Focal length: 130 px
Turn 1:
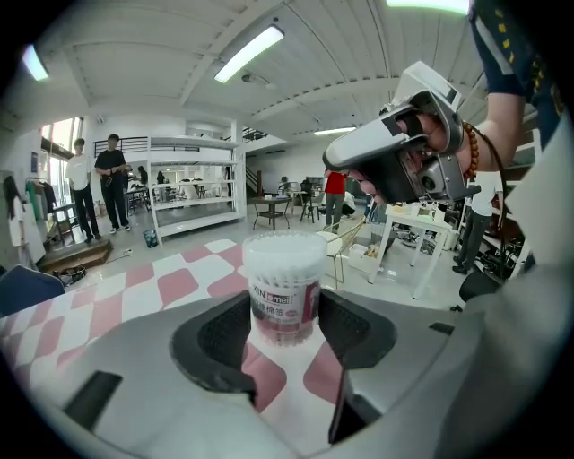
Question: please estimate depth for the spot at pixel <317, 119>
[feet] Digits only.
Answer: 10.6

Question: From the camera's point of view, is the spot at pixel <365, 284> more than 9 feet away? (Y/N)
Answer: N

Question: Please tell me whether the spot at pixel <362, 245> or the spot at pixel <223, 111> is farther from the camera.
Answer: spot at pixel <223, 111>

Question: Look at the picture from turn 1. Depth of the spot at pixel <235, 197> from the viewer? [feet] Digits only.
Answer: 11.0

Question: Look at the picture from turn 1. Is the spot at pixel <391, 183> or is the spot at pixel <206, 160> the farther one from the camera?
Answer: spot at pixel <206, 160>

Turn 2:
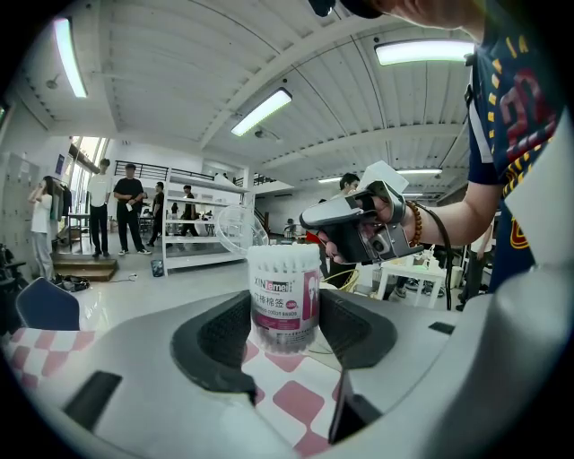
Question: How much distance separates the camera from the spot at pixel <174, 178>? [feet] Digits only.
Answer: 7.0

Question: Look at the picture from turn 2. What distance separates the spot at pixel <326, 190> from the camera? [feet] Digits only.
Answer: 18.2

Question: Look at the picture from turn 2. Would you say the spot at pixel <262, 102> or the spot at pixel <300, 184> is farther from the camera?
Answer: spot at pixel <300, 184>

